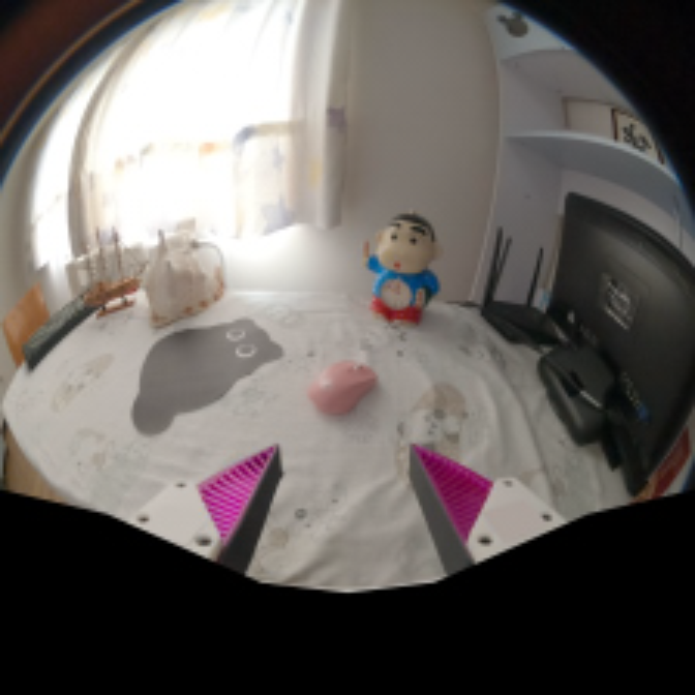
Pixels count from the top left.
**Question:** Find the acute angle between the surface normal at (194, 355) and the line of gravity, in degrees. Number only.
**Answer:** 2

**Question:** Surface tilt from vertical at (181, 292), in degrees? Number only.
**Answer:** 2

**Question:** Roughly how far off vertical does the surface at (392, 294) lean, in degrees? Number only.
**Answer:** 1

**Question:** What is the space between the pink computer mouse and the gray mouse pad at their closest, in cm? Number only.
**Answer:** 10.7

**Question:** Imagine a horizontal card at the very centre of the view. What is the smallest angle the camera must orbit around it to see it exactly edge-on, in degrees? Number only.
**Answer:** 36

